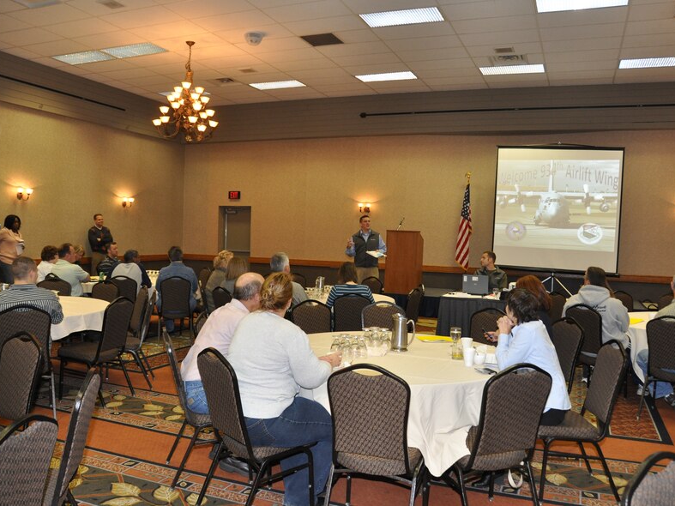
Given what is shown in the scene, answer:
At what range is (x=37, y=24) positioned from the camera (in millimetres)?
8598

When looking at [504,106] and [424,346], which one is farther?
[504,106]

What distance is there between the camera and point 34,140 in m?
11.2

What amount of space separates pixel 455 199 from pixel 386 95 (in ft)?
8.39

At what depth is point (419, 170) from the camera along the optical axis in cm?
1245

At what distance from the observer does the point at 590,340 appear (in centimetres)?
617

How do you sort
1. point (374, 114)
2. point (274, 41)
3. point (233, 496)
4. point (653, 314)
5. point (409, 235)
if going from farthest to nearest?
1. point (374, 114)
2. point (409, 235)
3. point (274, 41)
4. point (653, 314)
5. point (233, 496)

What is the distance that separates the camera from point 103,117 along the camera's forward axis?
12.4 metres

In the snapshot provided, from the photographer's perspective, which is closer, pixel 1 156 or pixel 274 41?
pixel 274 41

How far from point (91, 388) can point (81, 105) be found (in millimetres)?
10759

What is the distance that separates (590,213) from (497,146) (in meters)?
2.21

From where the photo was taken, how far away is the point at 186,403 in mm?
3752

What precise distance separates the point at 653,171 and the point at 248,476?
976 cm

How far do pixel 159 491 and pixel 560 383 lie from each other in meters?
2.53

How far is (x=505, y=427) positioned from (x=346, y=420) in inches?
32.1

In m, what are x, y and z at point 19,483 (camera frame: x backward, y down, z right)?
(-1.92, 0.72, -1.00)

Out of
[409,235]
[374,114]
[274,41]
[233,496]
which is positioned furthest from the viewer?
[374,114]

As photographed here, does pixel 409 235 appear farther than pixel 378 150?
No

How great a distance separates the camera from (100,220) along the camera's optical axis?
40.0 feet

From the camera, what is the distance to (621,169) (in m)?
10.6

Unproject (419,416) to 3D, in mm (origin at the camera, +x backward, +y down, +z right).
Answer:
(-3223, 880, 444)

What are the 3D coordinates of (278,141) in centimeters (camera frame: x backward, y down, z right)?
(-1390, -256, -136)

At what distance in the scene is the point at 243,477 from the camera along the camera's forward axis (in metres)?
4.01
